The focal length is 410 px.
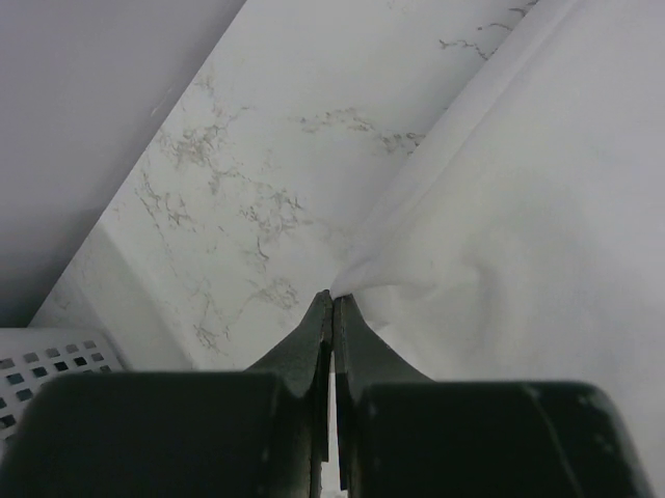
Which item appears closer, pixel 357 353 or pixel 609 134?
pixel 357 353

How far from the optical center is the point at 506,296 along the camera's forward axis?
0.582 feet

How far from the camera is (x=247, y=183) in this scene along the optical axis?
9.09 inches

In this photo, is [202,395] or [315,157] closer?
[202,395]

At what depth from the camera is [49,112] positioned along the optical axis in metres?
0.21

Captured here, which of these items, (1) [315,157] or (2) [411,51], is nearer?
(2) [411,51]

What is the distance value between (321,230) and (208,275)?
0.08 m

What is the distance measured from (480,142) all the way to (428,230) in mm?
44

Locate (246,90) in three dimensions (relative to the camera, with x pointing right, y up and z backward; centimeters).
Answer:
(-5.1, 8.8, -22.4)

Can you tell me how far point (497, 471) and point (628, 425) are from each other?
0.18 metres

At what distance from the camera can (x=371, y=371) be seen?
79 mm

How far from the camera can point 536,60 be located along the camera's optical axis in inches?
6.37

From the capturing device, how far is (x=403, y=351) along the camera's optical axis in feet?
0.66

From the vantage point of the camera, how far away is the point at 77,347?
26.6cm

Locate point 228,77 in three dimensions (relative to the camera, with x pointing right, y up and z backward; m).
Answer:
(-0.062, 0.098, -0.228)

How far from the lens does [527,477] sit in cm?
2.9

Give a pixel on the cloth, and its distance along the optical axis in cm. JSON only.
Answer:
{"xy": [520, 208], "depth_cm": 17.3}

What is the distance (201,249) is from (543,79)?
0.661 feet
